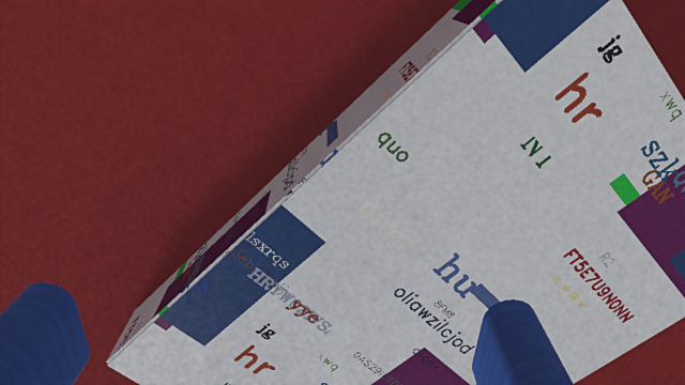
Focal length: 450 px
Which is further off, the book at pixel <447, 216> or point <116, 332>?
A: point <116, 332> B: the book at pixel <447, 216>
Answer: A: point <116, 332>
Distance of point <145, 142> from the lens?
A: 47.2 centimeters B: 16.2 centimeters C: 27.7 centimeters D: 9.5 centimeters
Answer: B: 16.2 centimeters
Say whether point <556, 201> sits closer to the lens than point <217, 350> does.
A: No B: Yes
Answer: B: Yes
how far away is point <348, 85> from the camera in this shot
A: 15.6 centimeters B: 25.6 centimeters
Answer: A: 15.6 centimeters
